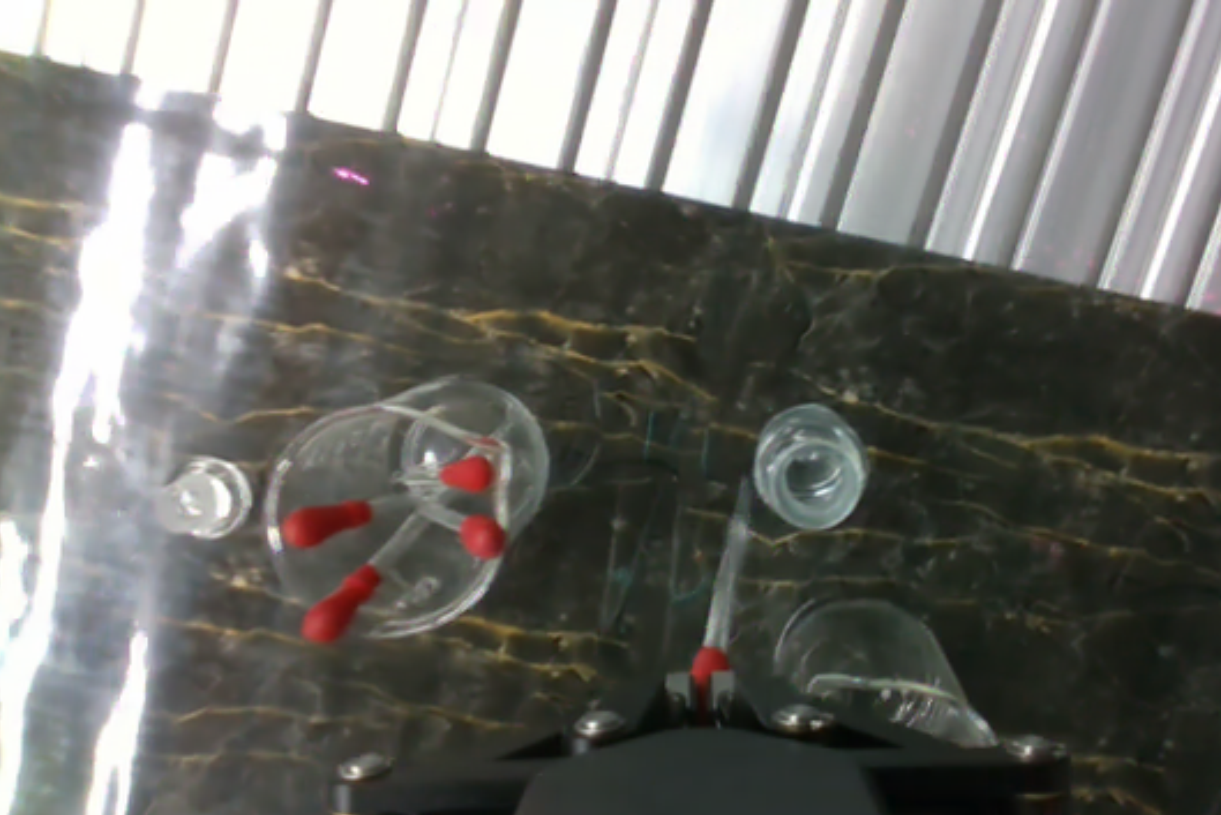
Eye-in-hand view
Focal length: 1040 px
Input: Is the width of the small vial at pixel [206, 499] under 2.4 cm?
A: No
B: Yes
Output: A
Input: The red bulb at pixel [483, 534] doesn't move. Which way, right or left, does the small vial need to travel in the image to reach it?
A: left
B: right
Output: B
